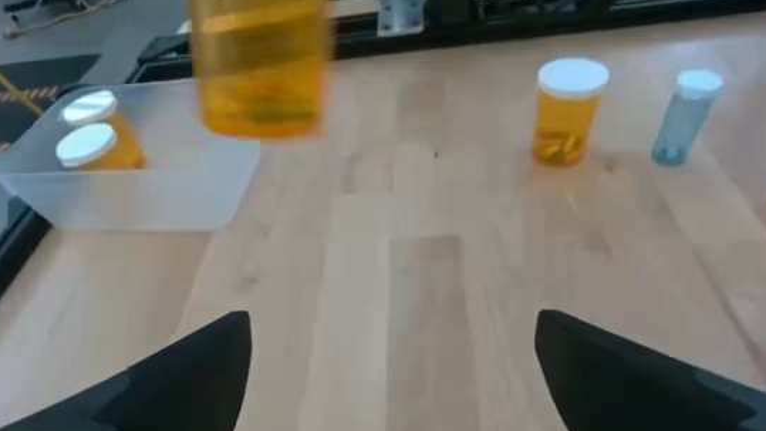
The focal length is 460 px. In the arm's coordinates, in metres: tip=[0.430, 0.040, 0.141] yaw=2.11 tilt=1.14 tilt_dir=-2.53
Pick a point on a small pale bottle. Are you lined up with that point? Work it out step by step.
Small pale bottle: pixel (699, 83)
Spot straight below the gripper: below the image
Gap right in the image ≈ 0.203 m
Gap up in the image ≈ 0.220 m
Image right, in the arm's axes = (cos(yaw), sin(yaw)) = (cos(2.11), sin(2.11)) = (-0.513, 0.858)
Image up, in the arm's axes = (-sin(yaw), cos(yaw)) = (-0.858, -0.513)
Move = gap right × image right + gap up × image up = 0.203 × (-0.513, 0.858) + 0.220 × (-0.858, -0.513) = (-0.293, 0.061) m
Goal = tip + move = (0.430, 0.040) + (-0.293, 0.061) = (0.137, 0.101) m
Distance to move = √((-0.293)² + 0.061²) = 0.299 m
Lined up (within 0.02 m)? 0.299 ≥ 0.02, so no
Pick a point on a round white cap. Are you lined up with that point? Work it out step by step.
Round white cap: pixel (93, 105)
Spot straight below the gripper: below the image
Gap right in the image ≈ -0.242 m
Gap up in the image ≈ 0.296 m
Image right, in the arm's axes = (cos(yaw), sin(yaw)) = (cos(2.11), sin(2.11)) = (-0.513, 0.858)
Image up, in the arm's axes = (-sin(yaw), cos(yaw)) = (-0.858, -0.513)
Move = gap right × image right + gap up × image up = -0.242 × (-0.513, 0.858) + 0.296 × (-0.858, -0.513) = (-0.130, -0.359) m
Goal = tip + move = (0.430, 0.040) + (-0.130, -0.359) = (0.300, -0.319) m
Distance to move = √((-0.130)² + (-0.359)²) = 0.382 m
Lined up (within 0.02 m)? 0.382 ≥ 0.02, so no
